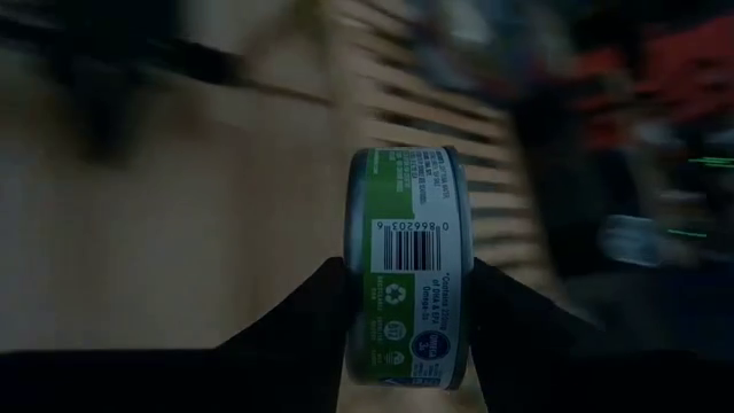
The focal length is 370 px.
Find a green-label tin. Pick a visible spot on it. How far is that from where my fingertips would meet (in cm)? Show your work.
Where the fingertips would meet: pixel (407, 272), depth ≈ 10.9 cm
Green-label tin: pixel (410, 270), depth ≈ 10.3 cm
Forward = object depth − fingertip depth = 10.3 − 10.9 = -0.6 cm
Right of the fingertips ≈ 0.0 cm
Down from the fingertips ≈ -0.2 cm
Straight-line distance = √(forward² + right² + down²) = √((-0.6)² + 0.0² + (-0.2)²) = 0.6 cm
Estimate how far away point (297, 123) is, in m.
0.441
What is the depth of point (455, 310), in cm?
10.1
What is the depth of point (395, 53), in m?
0.318
